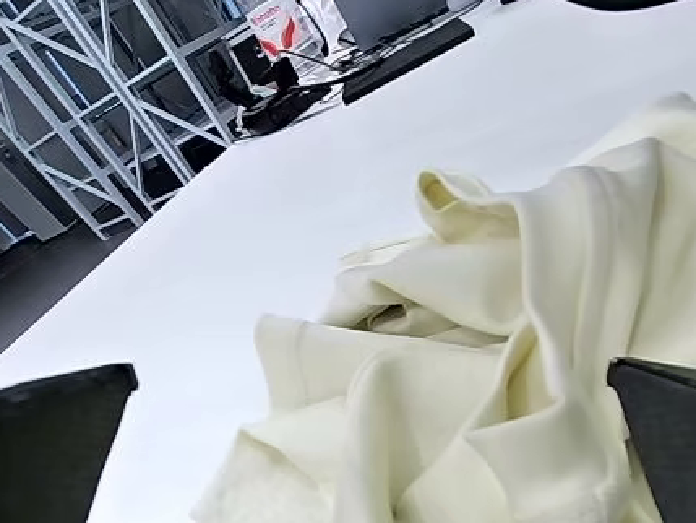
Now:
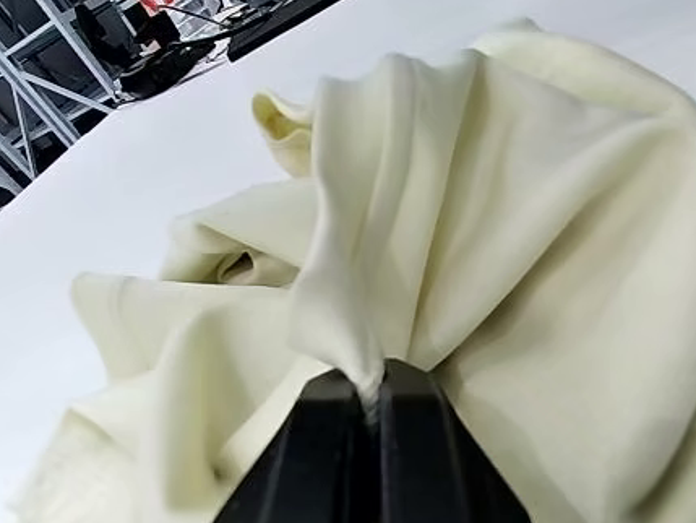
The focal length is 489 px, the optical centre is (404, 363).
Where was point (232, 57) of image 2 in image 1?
[347, 100]
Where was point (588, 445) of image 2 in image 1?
out of view
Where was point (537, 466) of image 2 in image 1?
out of view
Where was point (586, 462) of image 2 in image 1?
out of view
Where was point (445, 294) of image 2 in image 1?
hidden
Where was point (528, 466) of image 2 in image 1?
out of view
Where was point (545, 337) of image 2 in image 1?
out of view
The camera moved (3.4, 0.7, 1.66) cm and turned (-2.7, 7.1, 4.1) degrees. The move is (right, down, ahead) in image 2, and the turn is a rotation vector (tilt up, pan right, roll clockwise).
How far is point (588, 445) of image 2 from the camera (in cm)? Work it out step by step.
In image 1: out of view, so can't triangulate
Depth by eye ≈ 8.6 cm
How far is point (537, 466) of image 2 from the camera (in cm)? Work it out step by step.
In image 1: out of view, so can't triangulate
Depth by eye ≈ 8.9 cm
